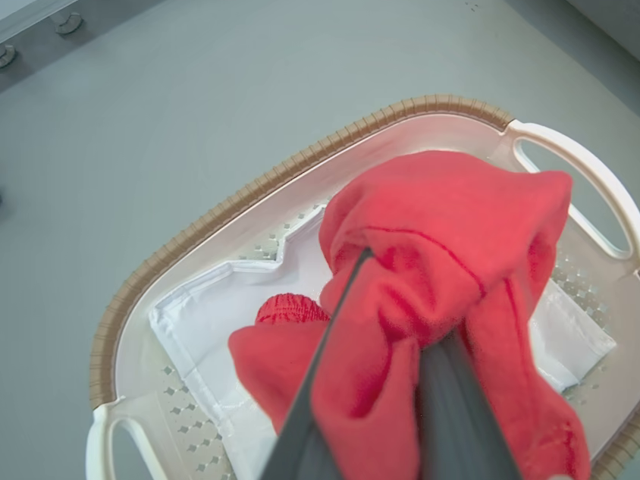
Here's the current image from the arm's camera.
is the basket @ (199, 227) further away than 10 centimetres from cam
Yes
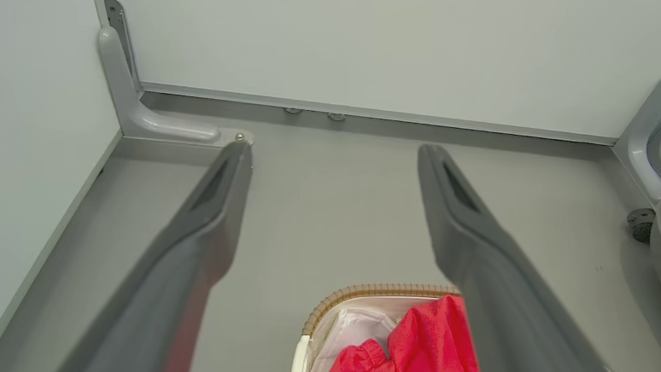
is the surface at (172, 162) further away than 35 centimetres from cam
Yes
